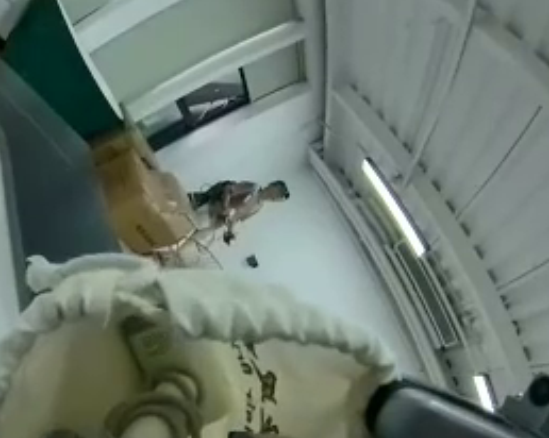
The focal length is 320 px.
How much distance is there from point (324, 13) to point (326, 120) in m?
1.354

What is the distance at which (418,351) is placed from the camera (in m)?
3.882

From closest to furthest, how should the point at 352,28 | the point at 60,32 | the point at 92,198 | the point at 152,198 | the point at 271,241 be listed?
the point at 92,198, the point at 60,32, the point at 152,198, the point at 352,28, the point at 271,241

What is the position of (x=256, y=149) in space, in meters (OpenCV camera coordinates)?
(-0.215, -0.915, 4.407)

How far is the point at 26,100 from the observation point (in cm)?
27.1

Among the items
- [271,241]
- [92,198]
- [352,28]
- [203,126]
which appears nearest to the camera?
[92,198]

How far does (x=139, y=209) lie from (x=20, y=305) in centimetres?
233.6

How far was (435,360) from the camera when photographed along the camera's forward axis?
3.576m

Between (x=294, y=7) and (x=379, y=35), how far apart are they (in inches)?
33.78

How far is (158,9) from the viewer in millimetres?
2322

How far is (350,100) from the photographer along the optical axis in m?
3.758

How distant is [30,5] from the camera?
147.1 centimetres

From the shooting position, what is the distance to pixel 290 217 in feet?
15.909

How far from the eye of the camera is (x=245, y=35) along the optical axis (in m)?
3.107

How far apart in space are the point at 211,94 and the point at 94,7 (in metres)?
1.671

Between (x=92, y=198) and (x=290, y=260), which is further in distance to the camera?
(x=290, y=260)

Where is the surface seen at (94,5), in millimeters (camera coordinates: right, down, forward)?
(-1219, -1766, 2100)

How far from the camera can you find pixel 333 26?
3.166 metres

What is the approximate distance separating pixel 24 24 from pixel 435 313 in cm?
445.2

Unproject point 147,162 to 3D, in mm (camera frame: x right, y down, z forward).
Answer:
(-1079, -535, 2725)

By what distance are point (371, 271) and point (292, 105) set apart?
2278 millimetres

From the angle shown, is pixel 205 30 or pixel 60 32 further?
pixel 205 30

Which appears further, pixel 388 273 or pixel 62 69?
pixel 388 273
